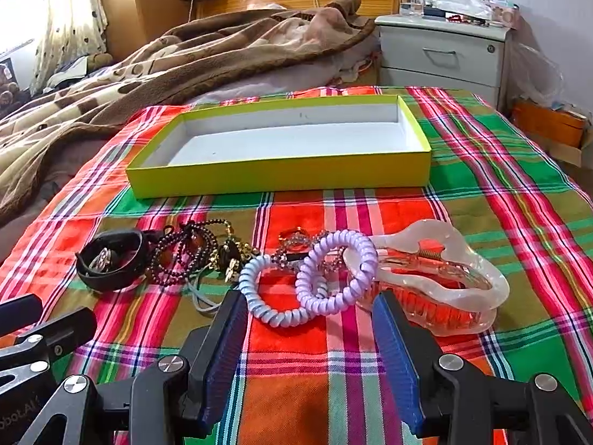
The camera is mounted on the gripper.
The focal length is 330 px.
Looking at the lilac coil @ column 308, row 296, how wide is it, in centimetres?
Looks like 5.0 centimetres.

